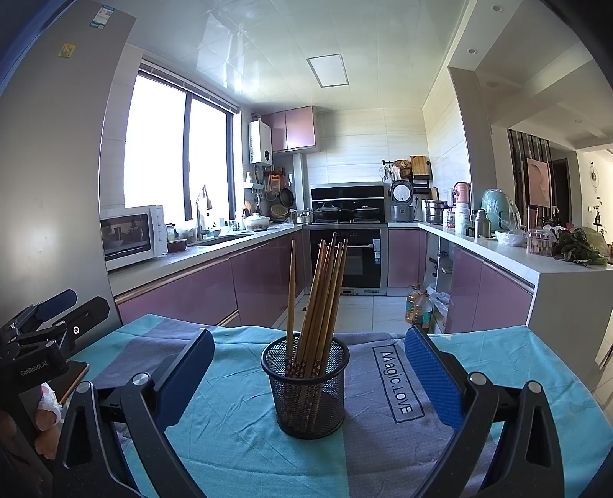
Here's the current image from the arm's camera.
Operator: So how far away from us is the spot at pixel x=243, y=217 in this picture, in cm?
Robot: The spot at pixel x=243, y=217 sits about 224.4 cm away.
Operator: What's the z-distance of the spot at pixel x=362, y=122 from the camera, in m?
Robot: It's about 2.401 m away.
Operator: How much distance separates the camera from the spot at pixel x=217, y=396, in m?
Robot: Around 0.257 m.
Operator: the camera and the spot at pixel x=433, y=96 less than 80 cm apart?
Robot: No
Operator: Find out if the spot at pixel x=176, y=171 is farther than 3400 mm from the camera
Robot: No
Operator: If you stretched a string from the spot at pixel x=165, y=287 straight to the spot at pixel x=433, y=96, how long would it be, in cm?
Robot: My estimate is 266.2 cm.
